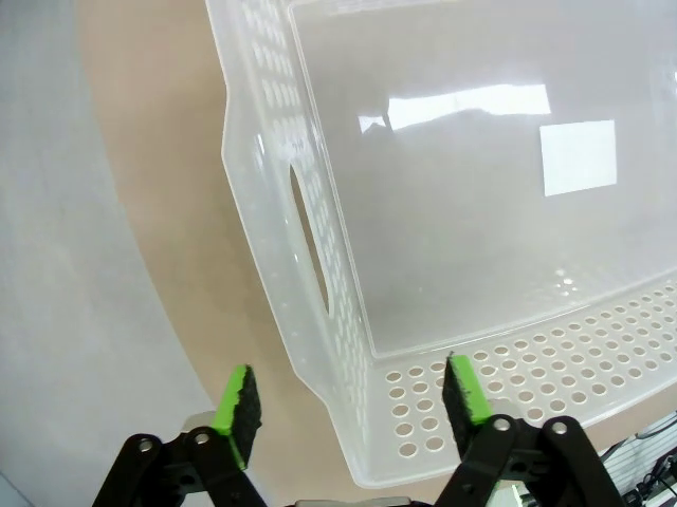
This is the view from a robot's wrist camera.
* **nearer to lens (the basket at 269,158 / point 474,168):** the basket at 269,158
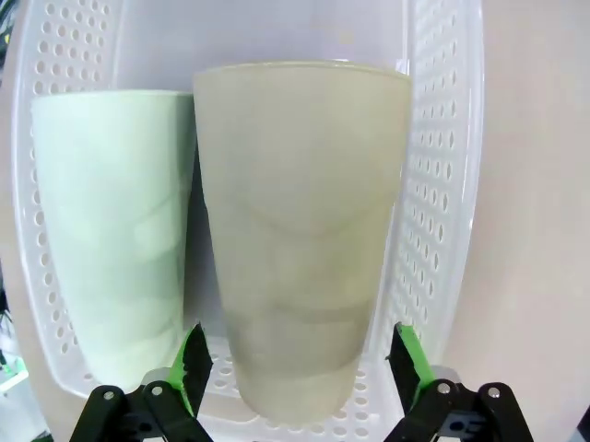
* **nearer to lens (point 323,144 / the green cup at 115,212):** point 323,144
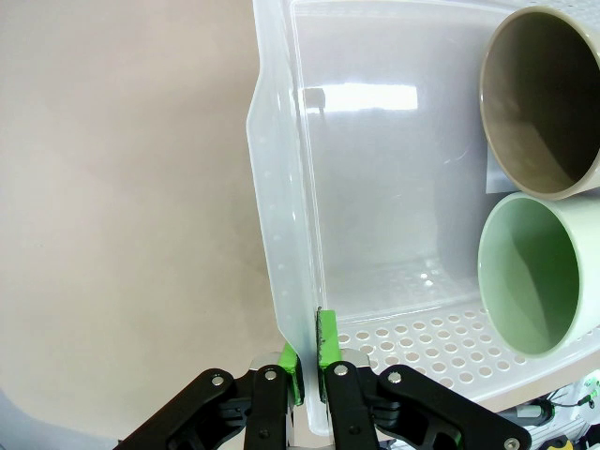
* **nearer to lens (the brown cup at 548,104 / point 86,273):** the brown cup at 548,104
